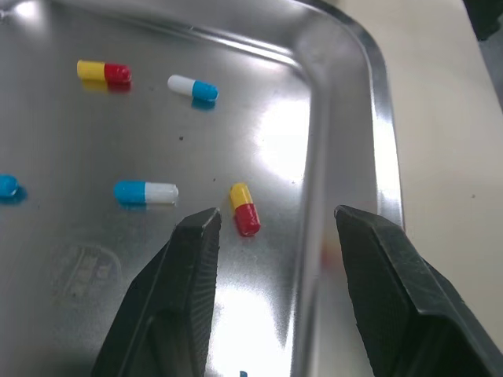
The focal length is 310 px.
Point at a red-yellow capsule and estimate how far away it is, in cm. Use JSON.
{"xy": [247, 219], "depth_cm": 11.2}
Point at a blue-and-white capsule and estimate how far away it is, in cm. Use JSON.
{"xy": [201, 90], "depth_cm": 13.8}
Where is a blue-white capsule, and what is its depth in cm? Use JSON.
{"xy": [9, 186], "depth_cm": 10.3}
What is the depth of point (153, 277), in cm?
6.5
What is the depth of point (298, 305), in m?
0.100
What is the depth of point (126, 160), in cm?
11.8
